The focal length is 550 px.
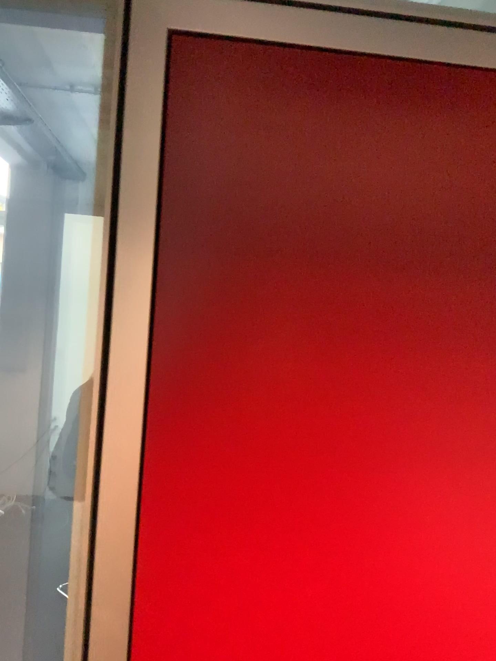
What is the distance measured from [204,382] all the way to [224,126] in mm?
340

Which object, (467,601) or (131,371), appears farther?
(467,601)

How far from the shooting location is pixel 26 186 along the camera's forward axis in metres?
2.25

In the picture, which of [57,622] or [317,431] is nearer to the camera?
[317,431]

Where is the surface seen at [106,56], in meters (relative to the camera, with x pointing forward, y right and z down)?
(0.74, -0.19, -0.36)

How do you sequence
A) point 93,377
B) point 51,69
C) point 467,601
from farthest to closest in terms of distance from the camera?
point 51,69
point 467,601
point 93,377

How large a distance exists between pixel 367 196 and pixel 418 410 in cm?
30

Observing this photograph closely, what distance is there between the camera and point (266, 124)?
28.7 inches

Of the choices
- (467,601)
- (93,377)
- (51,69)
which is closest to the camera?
(93,377)

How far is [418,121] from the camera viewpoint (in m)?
0.75

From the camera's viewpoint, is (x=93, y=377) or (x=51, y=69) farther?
(x=51, y=69)

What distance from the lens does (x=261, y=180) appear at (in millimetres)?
733

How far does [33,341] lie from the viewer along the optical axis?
2.27m

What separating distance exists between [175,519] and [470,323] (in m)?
0.48

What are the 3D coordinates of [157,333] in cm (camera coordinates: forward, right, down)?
(72, -12, 1)

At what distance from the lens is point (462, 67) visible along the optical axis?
759 mm

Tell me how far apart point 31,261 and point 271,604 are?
6.23 ft

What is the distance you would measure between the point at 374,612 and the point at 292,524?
0.17 meters

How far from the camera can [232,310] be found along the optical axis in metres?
0.73

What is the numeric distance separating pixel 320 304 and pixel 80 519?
428 mm

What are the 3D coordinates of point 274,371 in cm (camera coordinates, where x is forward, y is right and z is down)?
(74, 4, 7)

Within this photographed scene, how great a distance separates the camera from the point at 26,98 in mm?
3363

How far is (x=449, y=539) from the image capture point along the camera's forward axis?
0.76 m
